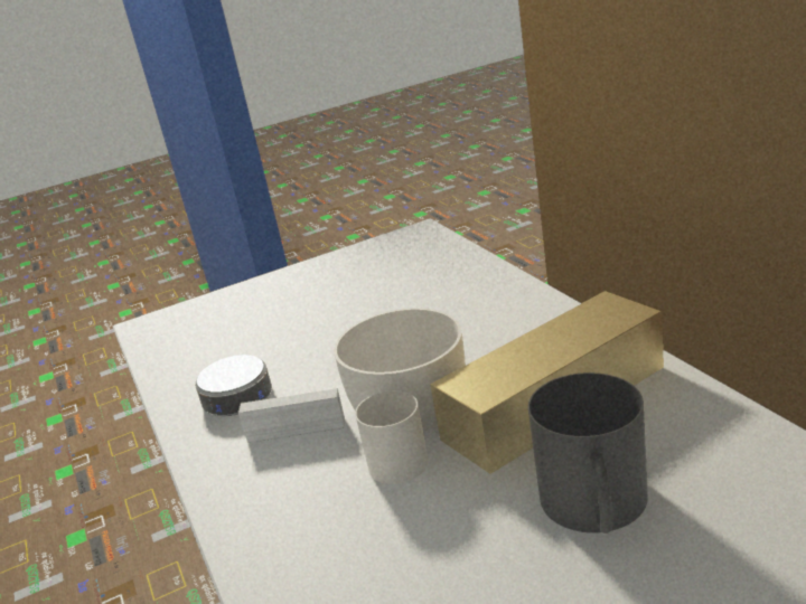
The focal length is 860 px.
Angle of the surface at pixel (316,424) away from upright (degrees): 0
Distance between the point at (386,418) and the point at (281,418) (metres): 0.126
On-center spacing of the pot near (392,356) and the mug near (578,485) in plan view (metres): 0.249
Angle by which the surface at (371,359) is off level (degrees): 82
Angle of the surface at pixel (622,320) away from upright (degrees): 90
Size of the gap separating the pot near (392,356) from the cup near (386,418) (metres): 0.007
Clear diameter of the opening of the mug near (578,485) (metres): 0.092
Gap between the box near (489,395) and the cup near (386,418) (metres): 0.022
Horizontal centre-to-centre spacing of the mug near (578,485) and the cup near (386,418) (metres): 0.194
